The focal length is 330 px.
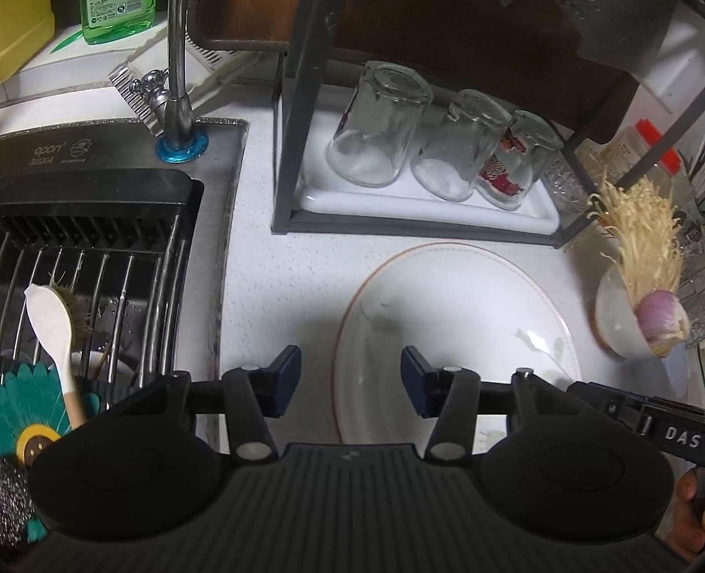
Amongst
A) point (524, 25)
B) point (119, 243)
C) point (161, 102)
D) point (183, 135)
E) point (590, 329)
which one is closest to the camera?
point (524, 25)

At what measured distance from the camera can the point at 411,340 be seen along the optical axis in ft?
0.662

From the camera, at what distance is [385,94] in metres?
0.199

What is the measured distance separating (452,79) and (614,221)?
0.177m

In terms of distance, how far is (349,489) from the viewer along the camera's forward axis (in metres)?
0.049

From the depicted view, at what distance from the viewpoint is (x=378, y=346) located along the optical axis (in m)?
0.185

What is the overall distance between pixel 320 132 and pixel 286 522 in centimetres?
28.0

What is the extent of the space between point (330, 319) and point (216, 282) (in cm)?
7.3

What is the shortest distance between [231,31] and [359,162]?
0.143 m

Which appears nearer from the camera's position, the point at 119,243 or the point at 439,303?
the point at 439,303

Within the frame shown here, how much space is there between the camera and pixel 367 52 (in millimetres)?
191

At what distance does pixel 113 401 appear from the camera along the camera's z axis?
0.640 feet

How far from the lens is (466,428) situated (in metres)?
0.068

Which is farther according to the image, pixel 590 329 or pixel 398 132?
pixel 590 329

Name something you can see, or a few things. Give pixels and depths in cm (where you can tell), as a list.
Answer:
- glass rack (414,229)
- white counter (286,282): 20.0 cm

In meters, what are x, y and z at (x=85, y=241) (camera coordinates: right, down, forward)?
(-0.242, -0.032, 0.225)

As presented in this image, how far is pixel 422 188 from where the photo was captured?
0.268m

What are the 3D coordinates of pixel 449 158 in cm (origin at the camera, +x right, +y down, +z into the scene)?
(8.5, -10.3, 26.6)
